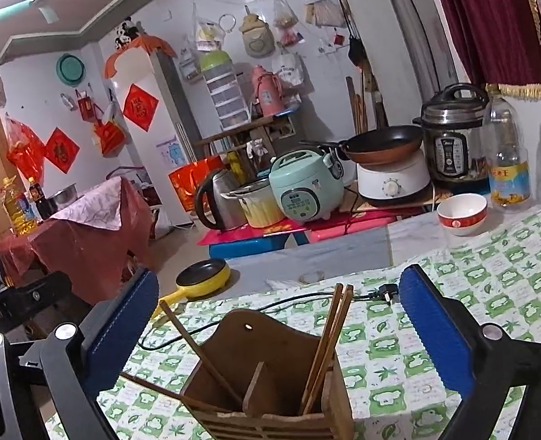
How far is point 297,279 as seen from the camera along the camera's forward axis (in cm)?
68.2

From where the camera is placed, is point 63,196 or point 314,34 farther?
point 314,34

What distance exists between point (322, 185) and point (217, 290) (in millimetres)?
415

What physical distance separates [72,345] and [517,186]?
739 mm

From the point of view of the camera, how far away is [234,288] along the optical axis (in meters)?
0.735

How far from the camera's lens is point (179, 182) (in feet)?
6.943

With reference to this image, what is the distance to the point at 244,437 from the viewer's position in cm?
24.3

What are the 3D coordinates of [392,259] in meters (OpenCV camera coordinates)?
(0.259, 0.089, 0.594)

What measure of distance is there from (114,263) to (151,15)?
88.18 inches

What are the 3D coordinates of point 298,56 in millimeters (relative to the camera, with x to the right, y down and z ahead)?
(220, -1291, 2092)

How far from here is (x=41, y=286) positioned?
0.139 metres

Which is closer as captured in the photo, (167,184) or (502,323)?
(502,323)

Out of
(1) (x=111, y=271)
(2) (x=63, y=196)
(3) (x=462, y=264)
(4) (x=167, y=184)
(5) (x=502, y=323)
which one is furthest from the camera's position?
(4) (x=167, y=184)

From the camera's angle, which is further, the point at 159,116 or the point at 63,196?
the point at 159,116

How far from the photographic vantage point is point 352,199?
0.931 metres

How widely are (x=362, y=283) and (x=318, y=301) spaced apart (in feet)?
0.298

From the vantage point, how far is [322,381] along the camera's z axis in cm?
23.1

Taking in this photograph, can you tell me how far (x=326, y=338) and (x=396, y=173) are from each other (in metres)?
0.638

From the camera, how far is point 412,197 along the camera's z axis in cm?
76.9

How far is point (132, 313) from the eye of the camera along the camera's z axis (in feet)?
0.293

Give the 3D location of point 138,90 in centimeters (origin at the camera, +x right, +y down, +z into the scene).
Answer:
(-115.2, -107.8, 220.3)

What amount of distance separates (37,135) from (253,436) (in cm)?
283.1

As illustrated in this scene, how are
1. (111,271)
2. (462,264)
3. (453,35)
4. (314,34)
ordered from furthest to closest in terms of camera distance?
1. (314,34)
2. (111,271)
3. (453,35)
4. (462,264)
